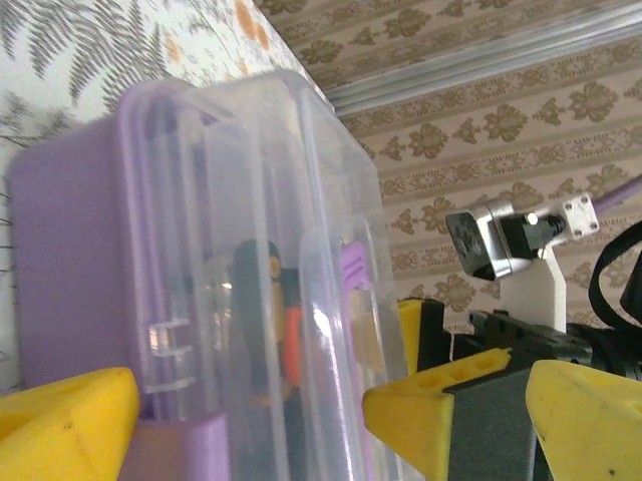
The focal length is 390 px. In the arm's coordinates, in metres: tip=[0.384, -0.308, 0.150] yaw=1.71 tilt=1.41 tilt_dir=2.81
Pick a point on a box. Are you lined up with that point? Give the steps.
Box: at (201, 252)
Spot straight below the gripper: left of the picture
Gap right in the picture ≈ -0.006 m, after correcting for the viewing angle (in raw pixels, the point is right of the landing spot)
Gap up in the picture ≈ 0.045 m
Picture right, in the arm's axes = (cos(yaw), sin(yaw)) = (cos(1.71), sin(1.71)) = (-0.139, 0.990)
Picture up, in the arm's axes = (-sin(yaw), cos(yaw)) = (-0.990, -0.139)
Move = gap right * picture right + gap up * picture up = -0.006 * (-0.139, 0.990) + 0.045 * (-0.990, -0.139) = (-0.044, -0.012) m
Goal = tip + move = (0.384, -0.308) + (-0.044, -0.012) = (0.340, -0.320) m
Distance to move = sqrt((-0.044)^2 + (-0.012)^2) = 0.046 m
Lined up (within 0.02 m)? 0.046 >= 0.02, so no
